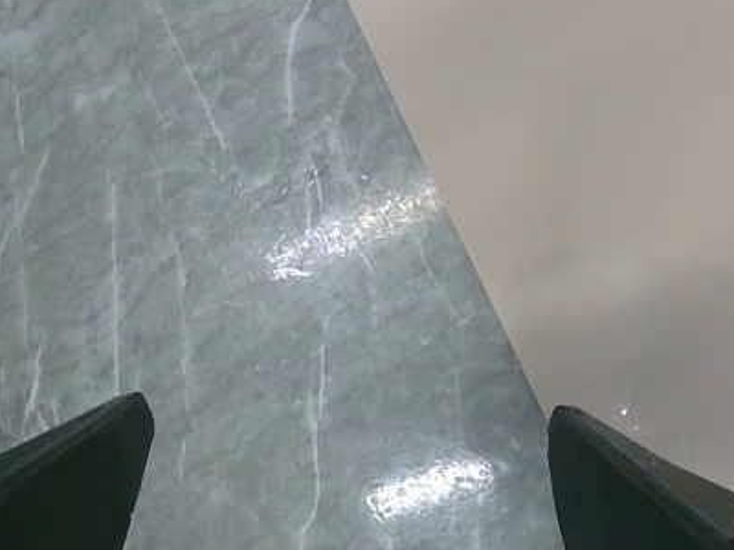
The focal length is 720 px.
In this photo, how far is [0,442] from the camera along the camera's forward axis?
0.374 metres

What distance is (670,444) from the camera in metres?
0.315

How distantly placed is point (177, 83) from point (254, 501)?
8.16 inches

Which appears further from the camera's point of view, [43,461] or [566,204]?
[566,204]

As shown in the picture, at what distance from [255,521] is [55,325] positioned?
0.143 metres

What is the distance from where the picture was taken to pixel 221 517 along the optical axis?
1.157 ft

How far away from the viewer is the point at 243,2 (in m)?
0.347

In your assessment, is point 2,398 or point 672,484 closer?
point 672,484

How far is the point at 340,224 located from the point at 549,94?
0.361ft

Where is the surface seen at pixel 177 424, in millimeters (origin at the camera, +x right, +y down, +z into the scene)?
(-95, 75, 356)

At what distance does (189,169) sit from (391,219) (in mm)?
102

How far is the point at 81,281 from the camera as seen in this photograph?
1.193 ft

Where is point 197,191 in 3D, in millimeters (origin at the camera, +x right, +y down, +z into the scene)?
(-82, -40, 352)

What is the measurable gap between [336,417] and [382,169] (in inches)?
4.67

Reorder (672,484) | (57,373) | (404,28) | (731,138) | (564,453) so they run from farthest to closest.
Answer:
(57,373) > (404,28) > (731,138) > (564,453) > (672,484)

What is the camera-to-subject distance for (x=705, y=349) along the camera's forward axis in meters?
0.312

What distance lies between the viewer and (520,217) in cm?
32.5

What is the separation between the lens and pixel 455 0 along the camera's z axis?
1.081 feet

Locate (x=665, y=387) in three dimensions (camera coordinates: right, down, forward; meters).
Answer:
(0.133, 0.050, 0.315)

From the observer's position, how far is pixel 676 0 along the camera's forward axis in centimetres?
31.3

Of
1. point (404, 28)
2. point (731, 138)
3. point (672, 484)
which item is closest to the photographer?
point (672, 484)

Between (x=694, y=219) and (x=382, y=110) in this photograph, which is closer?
(x=694, y=219)

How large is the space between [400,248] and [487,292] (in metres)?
0.044
